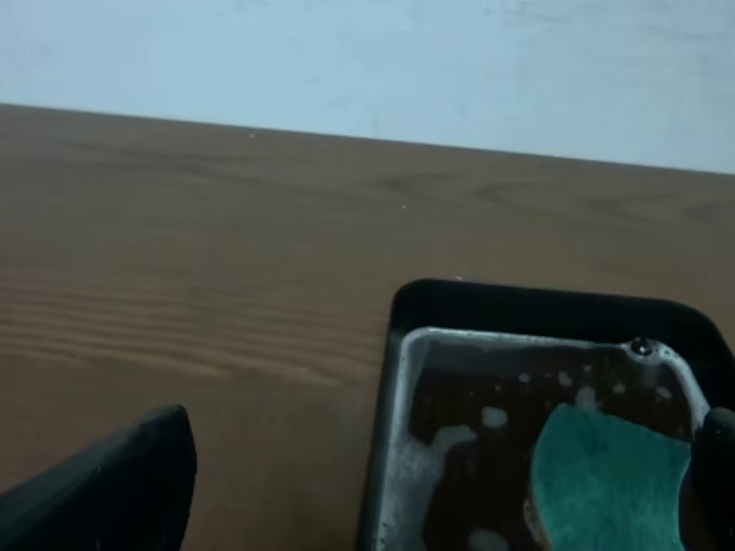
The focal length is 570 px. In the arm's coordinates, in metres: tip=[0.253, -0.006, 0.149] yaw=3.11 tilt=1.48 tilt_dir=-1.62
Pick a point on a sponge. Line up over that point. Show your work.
Sponge: at (607, 465)
Spot straight below the gripper: below the picture
Offset right in the picture: about 0.086 m
Offset up in the picture: about 0.096 m
Picture right, in the arm's axes = (cos(yaw), sin(yaw)) = (cos(3.11), sin(3.11)) = (-1.000, 0.032)
Picture up, in the arm's axes = (-sin(yaw), cos(yaw)) = (-0.032, -1.000)
Move = offset right * picture right + offset up * picture up = 0.086 * (-1.000, 0.032) + 0.096 * (-0.032, -1.000) = (-0.089, -0.093) m
New position = tip + move = (0.253, -0.006) + (-0.089, -0.093) = (0.164, -0.099) m
Distance to move = sqrt((-0.089)^2 + (-0.093)^2) = 0.129 m
Lined up already (within 0.02 m)? 0.129 >= 0.02, so no
